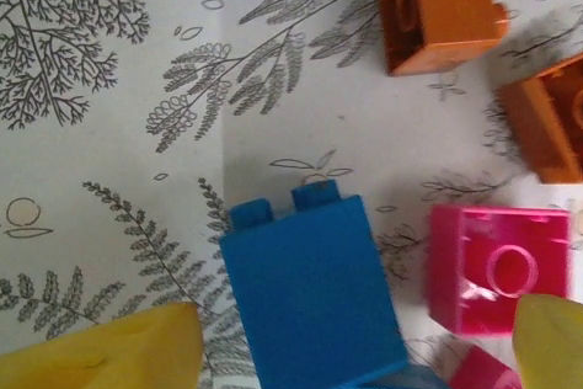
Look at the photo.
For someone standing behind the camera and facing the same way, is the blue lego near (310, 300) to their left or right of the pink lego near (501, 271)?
left

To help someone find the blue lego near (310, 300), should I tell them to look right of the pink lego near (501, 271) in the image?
no

